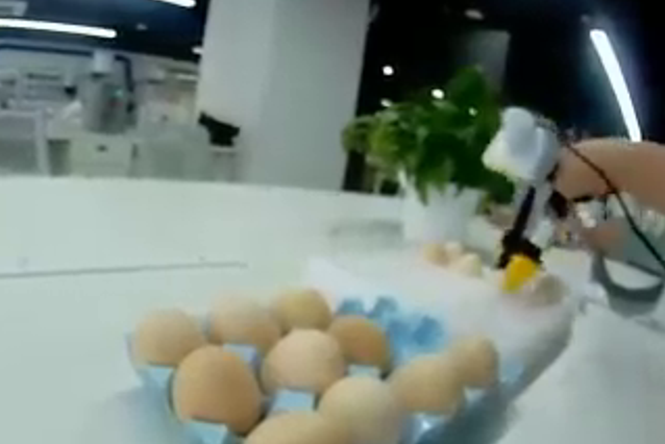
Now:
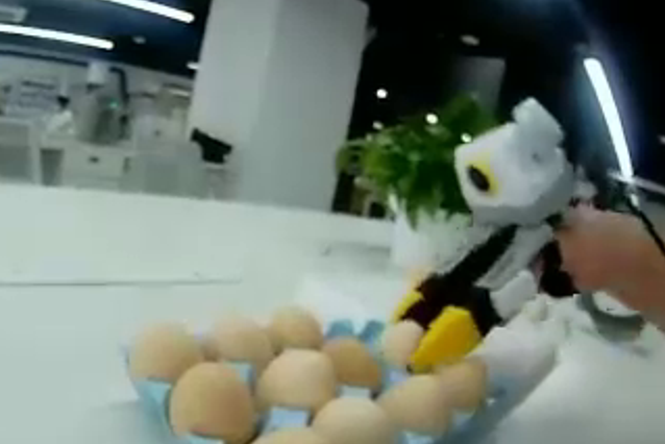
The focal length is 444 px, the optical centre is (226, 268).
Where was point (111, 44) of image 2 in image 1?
[114, 33]
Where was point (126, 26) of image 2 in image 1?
[128, 14]
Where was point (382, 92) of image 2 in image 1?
[388, 69]
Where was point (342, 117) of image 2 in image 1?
[349, 95]
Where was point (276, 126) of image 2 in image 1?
[283, 107]
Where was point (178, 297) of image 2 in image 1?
[185, 281]
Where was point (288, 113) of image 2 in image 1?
[295, 94]
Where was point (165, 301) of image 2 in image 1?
[172, 286]
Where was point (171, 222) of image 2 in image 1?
[179, 206]
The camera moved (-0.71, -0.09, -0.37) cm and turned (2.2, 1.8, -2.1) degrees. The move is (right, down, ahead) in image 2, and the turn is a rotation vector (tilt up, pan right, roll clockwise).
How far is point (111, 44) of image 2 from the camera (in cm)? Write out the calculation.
Match in image 1: (114, 33)
Lens distortion: too large to triangulate
Estimated depth ≈ 475.8 cm
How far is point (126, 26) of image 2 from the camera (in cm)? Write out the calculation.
Match in image 1: (128, 14)
Lens distortion: too large to triangulate
Estimated depth ≈ 461.4 cm
